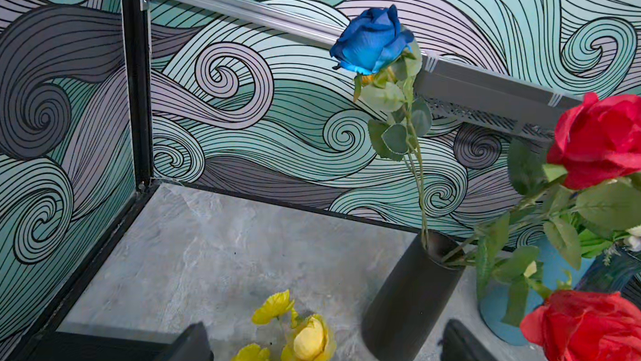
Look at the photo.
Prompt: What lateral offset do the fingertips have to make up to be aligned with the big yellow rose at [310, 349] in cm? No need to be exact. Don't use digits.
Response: two centimetres to the left

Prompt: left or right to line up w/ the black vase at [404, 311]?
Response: right

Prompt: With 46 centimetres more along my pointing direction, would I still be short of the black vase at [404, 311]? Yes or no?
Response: no

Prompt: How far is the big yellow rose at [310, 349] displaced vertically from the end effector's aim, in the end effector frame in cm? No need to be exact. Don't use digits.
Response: thirty-three centimetres down

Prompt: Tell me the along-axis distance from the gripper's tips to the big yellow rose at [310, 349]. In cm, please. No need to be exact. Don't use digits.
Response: twenty-one centimetres

